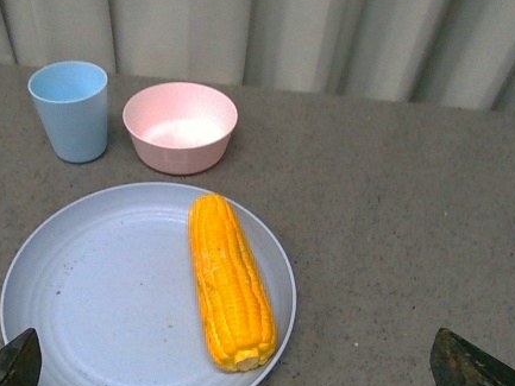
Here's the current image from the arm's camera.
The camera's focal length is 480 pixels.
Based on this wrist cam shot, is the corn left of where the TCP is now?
no
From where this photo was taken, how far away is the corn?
32 cm
